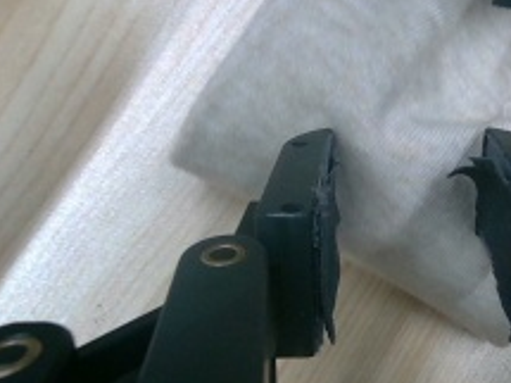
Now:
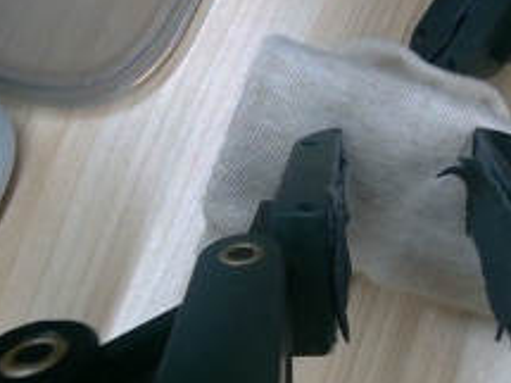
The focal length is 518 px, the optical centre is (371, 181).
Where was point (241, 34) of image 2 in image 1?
out of view
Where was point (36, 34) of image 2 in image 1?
out of view
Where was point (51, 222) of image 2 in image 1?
[45, 11]
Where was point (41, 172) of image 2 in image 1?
out of view
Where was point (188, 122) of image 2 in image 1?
out of view
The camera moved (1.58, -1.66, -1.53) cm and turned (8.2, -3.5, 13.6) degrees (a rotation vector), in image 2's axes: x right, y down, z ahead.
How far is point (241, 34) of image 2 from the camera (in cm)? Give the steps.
In image 1: out of view, so can't triangulate
Estimated depth ≈ 17.1 cm
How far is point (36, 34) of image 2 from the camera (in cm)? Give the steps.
In image 1: out of view, so can't triangulate
Estimated depth ≈ 17.2 cm
